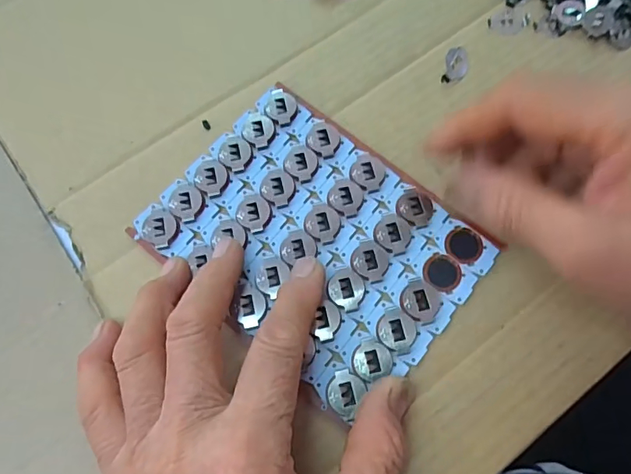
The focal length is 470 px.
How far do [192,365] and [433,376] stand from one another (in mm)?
108

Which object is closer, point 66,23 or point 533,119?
point 533,119

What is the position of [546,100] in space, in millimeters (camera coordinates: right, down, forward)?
(84, -50, 171)

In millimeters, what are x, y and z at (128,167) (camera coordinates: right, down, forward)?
(-101, -38, 256)

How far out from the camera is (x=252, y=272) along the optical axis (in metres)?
0.229

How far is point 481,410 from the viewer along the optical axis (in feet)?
0.682

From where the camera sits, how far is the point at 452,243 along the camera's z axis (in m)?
0.232

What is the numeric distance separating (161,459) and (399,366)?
0.106m

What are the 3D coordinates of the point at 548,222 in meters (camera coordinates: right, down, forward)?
(0.088, -0.005, 0.178)

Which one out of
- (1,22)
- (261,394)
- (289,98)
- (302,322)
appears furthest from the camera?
(1,22)

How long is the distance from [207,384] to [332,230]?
9.4 cm

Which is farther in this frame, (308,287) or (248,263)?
(248,263)

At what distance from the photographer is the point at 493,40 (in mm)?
275

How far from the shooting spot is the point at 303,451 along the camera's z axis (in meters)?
0.204

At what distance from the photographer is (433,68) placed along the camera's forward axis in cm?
26.9

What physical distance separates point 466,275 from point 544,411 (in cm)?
6.7

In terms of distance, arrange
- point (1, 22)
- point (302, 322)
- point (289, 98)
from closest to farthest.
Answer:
1. point (302, 322)
2. point (289, 98)
3. point (1, 22)

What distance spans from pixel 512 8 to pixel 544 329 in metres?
0.189

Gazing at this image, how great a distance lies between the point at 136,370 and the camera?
0.179m

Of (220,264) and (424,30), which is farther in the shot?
(424,30)

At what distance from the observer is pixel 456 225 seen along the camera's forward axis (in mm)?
234

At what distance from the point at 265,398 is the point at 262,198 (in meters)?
0.105

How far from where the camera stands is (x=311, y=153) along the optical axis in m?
0.246
